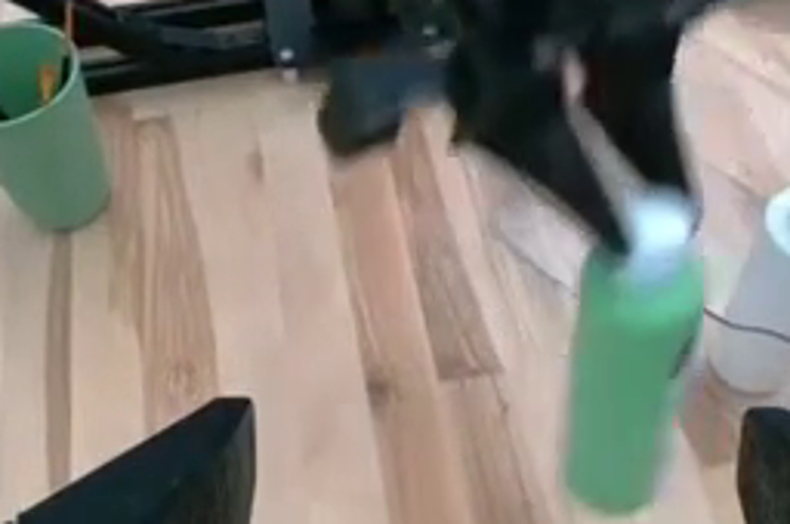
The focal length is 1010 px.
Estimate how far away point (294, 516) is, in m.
0.561
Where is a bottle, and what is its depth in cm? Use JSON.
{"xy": [637, 331], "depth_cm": 38.3}
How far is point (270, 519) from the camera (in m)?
0.562
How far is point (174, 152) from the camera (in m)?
0.717
